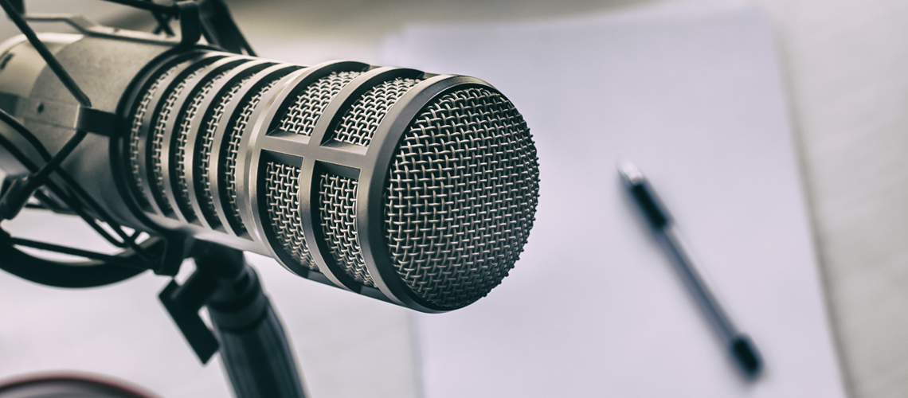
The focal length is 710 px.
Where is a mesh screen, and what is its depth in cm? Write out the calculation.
Pixel: (461, 197)
Edges: (440, 304), (481, 88)
Span in pixels = sqrt((481 - 440)^2 + (304 - 88)^2) = 220 px
Actual span: about 4.4 cm
Distance = focal length * actual span / span in pixels = 710 * 4.4 / 220 = 14.2 cm
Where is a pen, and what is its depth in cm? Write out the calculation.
Pixel: (687, 270)
Edges: (620, 161), (754, 377)
Span in pixels = sqrt((754 - 620)^2 + (377 - 161)^2) = 254 px
Actual span: about 14.5 cm
Distance = focal length * actual span / span in pixels = 710 * 14.5 / 254 = 40.5 cm
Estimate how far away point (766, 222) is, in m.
0.419
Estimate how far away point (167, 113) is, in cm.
18.3
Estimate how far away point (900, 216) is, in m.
0.430
